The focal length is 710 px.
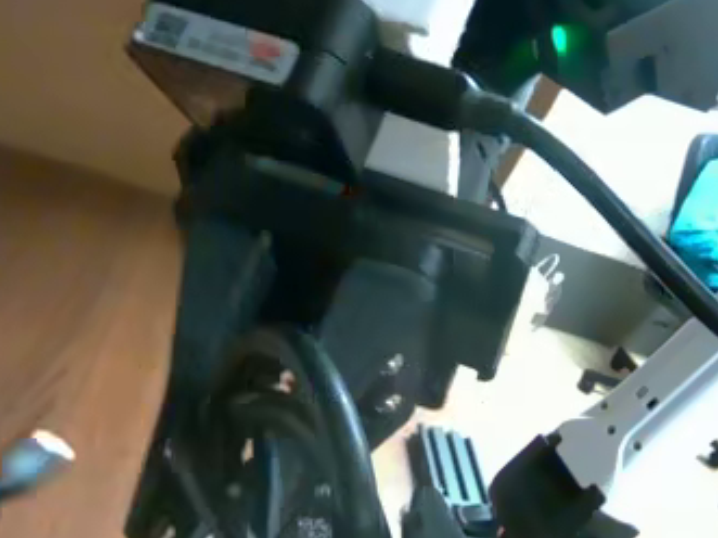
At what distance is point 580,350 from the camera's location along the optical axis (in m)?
2.858

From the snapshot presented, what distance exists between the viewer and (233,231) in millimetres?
172

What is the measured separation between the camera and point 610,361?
291.4 centimetres

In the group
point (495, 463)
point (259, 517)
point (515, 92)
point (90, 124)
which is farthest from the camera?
point (90, 124)

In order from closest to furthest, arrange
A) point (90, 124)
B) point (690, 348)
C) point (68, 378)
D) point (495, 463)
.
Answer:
point (690, 348) < point (68, 378) < point (495, 463) < point (90, 124)

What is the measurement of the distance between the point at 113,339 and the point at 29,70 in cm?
38.6

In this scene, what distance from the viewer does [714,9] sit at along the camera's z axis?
219 mm

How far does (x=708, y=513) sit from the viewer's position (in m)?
2.247

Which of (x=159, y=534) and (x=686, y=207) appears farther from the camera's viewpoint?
(x=686, y=207)

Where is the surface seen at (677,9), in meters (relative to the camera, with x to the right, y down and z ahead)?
(0.099, -0.080, 0.214)

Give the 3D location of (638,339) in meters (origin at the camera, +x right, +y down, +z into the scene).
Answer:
(1.197, 0.302, 2.961)

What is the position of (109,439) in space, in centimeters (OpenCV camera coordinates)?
(-19.2, 13.1, 54.8)

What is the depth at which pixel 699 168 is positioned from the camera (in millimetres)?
2271

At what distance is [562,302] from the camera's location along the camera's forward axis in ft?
9.620

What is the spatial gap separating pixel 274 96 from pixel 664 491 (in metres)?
0.403

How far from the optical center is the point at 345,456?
0.088 m

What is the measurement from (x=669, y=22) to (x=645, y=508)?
32.5 cm

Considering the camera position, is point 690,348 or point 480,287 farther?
point 690,348

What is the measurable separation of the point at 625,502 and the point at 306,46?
0.393m

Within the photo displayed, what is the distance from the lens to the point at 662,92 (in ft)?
0.771

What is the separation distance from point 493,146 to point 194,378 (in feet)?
0.366

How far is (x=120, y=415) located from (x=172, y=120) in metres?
0.424

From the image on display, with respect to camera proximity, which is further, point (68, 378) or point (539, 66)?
point (68, 378)
